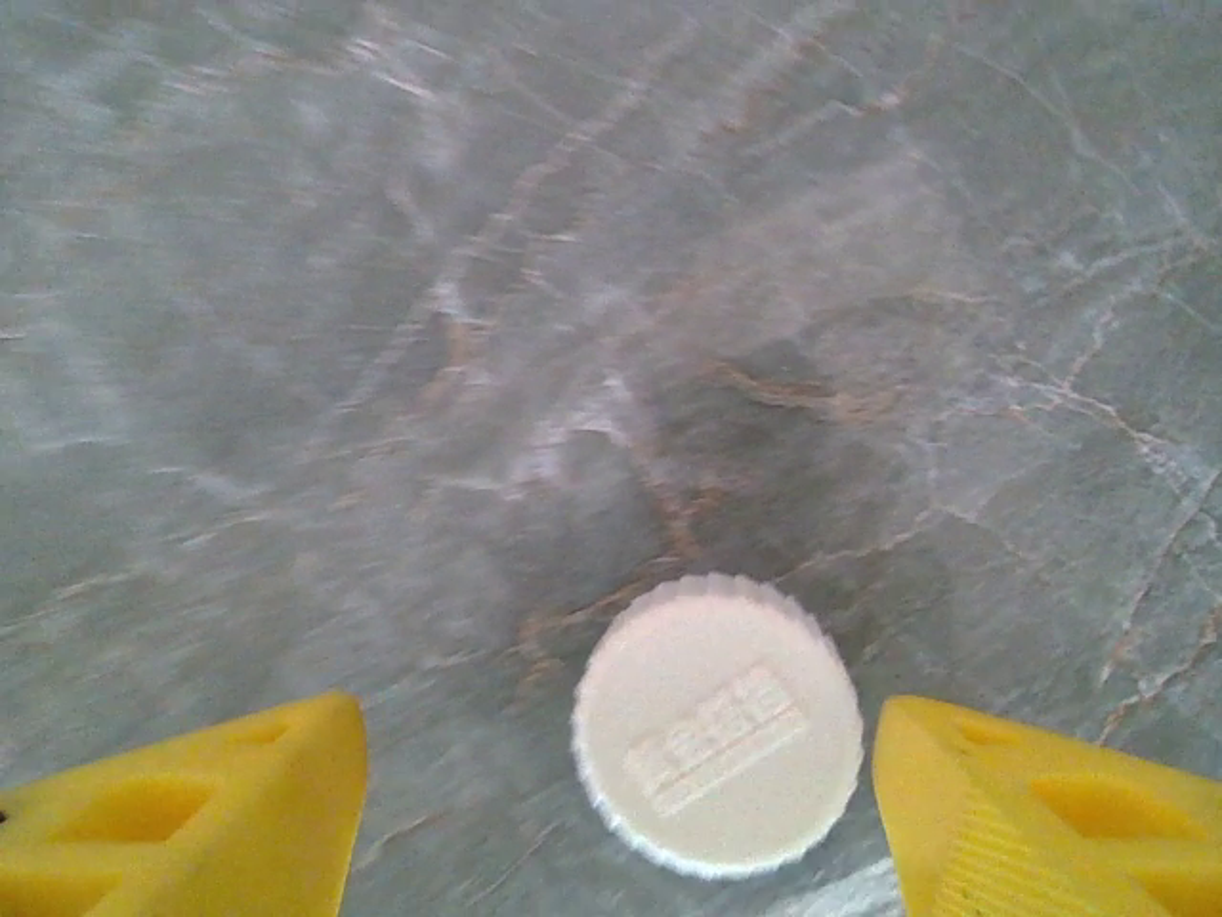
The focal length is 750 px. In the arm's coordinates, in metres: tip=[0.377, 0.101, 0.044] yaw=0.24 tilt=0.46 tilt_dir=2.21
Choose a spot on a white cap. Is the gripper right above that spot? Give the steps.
White cap: pixel (718, 753)
Spot straight below the gripper: (640, 694)
Gap right in the picture ~ 0.011 m
Gap up in the picture ~ -0.008 m
Picture right, in the arm's axes = (cos(yaw), sin(yaw)) = (cos(0.24), sin(0.24)) = (0.971, 0.238)
Picture up, in the arm's axes = (-sin(yaw), cos(yaw)) = (-0.238, 0.971)
Move = gap right * picture right + gap up * picture up = 0.011 * (0.971, 0.238) + (-0.008) * (-0.238, 0.971) = (0.013, -0.005) m
Target = tip + move = (0.377, 0.101) + (0.013, -0.005) = (0.390, 0.096) m
Distance to move = sqrt(0.013**2 + (-0.005)**2) = 0.014 m
Lined up (within 0.02 m)? 0.014 < 0.02, so yes
